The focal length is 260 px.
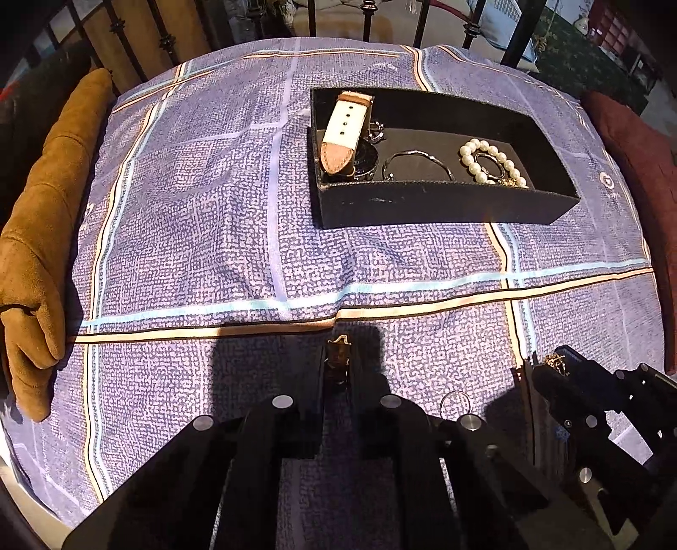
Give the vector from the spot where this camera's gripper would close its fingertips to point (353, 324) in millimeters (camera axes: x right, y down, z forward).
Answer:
(8, -14, 4)

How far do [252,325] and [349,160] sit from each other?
98mm

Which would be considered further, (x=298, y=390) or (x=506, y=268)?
(x=506, y=268)

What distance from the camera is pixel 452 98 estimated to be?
0.15 meters

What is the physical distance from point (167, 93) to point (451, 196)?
34.2 centimetres

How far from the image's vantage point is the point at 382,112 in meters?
0.17

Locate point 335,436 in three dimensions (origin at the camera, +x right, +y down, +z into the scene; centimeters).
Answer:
(-0.1, 7.7, 11.6)

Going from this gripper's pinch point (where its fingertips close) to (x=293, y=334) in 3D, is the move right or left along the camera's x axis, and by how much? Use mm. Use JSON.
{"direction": "left", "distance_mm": 23}

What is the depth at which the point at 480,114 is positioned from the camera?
15.9 centimetres

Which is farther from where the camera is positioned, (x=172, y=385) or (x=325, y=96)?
(x=325, y=96)

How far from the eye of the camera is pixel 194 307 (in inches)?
5.27

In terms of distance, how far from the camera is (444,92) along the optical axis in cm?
20.4

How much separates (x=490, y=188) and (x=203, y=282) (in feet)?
0.58

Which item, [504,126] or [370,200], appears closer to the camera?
[370,200]

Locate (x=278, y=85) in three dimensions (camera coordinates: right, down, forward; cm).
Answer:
(-5.8, -19.4, 19.2)

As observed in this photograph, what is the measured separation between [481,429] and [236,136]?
0.24 meters

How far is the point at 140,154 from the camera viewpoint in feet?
0.56

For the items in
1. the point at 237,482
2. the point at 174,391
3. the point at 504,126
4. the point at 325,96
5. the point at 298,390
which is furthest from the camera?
the point at 504,126

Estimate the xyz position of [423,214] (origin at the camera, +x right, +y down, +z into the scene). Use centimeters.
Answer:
(5.2, -4.3, 14.7)

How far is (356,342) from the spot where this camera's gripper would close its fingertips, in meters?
0.01

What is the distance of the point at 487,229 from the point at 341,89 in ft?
0.47

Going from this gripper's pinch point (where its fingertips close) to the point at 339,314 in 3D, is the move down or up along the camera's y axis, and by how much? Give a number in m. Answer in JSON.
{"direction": "up", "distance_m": 0.019}

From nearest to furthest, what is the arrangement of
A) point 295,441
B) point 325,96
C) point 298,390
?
1. point 295,441
2. point 298,390
3. point 325,96

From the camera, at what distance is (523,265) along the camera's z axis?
0.15 m

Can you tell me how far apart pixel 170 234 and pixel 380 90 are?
17.7 centimetres

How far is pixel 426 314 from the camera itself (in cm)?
13.9

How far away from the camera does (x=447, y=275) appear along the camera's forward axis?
0.15 metres
